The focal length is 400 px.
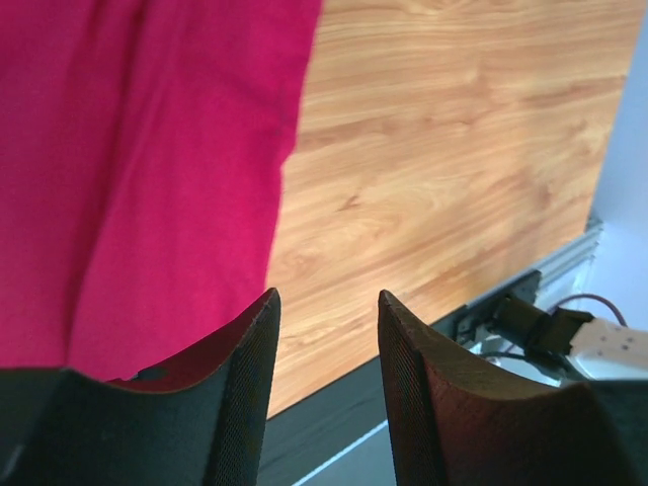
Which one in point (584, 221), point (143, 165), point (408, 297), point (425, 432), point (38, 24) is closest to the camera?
point (425, 432)

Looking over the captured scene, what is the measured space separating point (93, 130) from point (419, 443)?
0.233m

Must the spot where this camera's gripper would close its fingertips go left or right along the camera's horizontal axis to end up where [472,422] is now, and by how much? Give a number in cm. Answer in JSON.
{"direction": "right", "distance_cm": 1.9}

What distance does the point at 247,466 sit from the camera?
0.092 meters

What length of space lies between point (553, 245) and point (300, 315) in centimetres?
48.0

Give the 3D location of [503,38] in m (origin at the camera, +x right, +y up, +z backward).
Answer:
(0.174, 0.208, -0.392)

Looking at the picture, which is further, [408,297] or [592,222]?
[592,222]

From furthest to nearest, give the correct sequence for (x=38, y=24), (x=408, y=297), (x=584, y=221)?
1. (x=584, y=221)
2. (x=408, y=297)
3. (x=38, y=24)

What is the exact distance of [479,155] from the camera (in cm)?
43.8

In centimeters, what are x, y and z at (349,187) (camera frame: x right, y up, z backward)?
(1.7, 5.1, -34.8)

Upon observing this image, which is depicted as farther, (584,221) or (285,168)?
(584,221)

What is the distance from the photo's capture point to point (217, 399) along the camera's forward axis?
66 millimetres

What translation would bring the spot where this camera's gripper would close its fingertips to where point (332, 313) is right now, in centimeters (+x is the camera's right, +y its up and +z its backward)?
(0.3, -4.7, -24.7)

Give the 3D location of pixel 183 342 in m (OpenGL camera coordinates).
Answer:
(-0.115, -0.075, -0.306)

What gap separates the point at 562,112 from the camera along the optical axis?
50.9 cm

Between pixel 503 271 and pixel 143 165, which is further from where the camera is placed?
pixel 503 271

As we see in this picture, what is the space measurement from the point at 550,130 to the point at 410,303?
11.48 inches

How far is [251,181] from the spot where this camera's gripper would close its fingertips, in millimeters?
162

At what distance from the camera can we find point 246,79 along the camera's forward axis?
0.842ft

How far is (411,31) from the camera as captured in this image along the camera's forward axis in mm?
325

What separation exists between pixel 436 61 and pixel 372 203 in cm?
13.9

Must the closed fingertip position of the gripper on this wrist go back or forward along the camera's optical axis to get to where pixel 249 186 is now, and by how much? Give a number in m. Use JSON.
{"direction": "forward", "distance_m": 0.138}

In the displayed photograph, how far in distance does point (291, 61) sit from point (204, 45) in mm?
61

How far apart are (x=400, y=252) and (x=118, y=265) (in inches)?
10.62

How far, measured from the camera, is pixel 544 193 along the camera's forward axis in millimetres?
559

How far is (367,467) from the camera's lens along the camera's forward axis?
21.40 inches

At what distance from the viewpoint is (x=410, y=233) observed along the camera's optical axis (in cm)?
42.0
